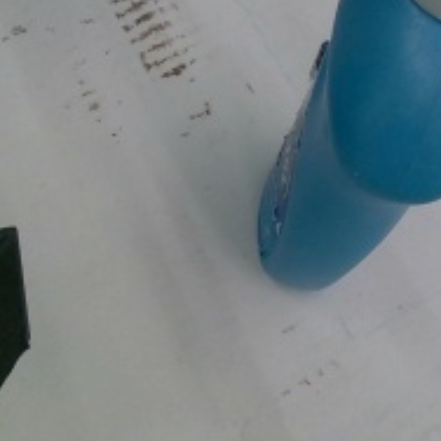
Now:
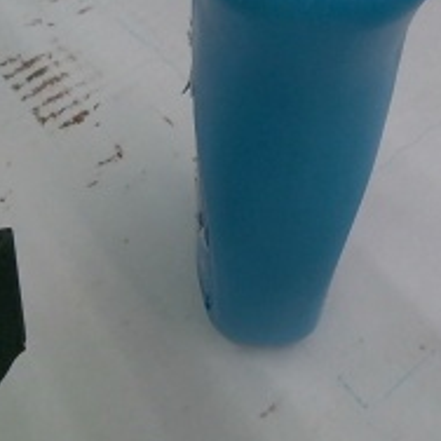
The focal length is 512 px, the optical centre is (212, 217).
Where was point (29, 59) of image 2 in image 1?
[138, 1]
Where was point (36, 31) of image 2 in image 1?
out of view
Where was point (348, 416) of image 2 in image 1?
[339, 342]
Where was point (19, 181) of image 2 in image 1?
[128, 121]
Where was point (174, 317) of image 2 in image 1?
[235, 254]
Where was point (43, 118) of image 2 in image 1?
[148, 64]
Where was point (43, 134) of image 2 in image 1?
[147, 80]
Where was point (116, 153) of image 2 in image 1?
[205, 110]
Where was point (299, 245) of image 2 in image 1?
[340, 251]
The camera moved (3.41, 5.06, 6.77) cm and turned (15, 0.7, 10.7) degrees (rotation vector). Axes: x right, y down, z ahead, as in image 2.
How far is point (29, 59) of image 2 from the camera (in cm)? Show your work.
Match in image 1: (138, 1)
Lens distortion: small
Corrected for the turn = (138, 1) rotated by (-15, -0.7, -10.7) degrees = (112, 162)
Disparity in y = 162 − 59 = 103 px
Pixels from centre = 162 − 217 = -55 px
Depth = (focal length × move down − pixels from centre × move ahead) / disparity = (512 × 5.06 − (-55) × 6.77) / 103 = (2590.72 − (-372.35)) / 103 = 2963.07 / 103 = 28.8 cm
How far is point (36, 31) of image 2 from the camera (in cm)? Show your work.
Match in image 1: out of view, so can't triangulate
Estimated depth ≈ 30.5 cm
